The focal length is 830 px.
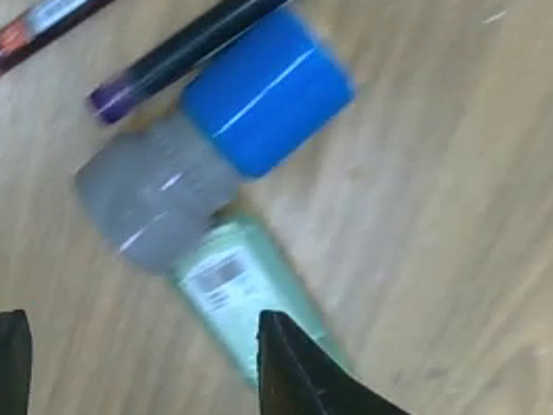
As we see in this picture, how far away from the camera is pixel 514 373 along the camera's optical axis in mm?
237

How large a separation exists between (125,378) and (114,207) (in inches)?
2.77

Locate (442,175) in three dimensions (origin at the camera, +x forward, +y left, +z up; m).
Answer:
(0.217, -0.042, 0.008)

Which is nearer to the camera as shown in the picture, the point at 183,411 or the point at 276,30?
the point at 276,30

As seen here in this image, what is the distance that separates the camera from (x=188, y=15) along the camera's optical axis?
201mm

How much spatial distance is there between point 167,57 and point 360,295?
0.271 ft

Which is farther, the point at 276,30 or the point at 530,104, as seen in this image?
the point at 530,104

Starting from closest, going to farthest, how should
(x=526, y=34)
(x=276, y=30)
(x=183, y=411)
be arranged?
(x=276, y=30)
(x=526, y=34)
(x=183, y=411)

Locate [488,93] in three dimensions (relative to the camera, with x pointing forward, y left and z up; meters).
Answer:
(0.210, -0.051, 0.028)

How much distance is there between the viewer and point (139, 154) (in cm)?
18.6

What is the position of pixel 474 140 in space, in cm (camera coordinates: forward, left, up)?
(21.4, -4.9, 1.7)

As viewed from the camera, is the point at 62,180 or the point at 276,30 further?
the point at 62,180

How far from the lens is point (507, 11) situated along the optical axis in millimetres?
204

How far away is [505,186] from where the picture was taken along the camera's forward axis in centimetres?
21.8

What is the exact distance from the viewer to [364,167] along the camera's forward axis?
215 mm

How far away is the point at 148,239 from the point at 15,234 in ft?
0.172

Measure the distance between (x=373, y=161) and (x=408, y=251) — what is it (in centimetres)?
2.7

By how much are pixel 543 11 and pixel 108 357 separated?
0.144 metres

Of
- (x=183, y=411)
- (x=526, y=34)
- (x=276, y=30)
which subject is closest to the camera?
(x=276, y=30)

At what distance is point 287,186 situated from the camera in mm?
216

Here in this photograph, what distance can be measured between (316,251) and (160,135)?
59 mm

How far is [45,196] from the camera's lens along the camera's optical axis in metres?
0.215

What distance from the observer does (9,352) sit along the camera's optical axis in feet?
0.407
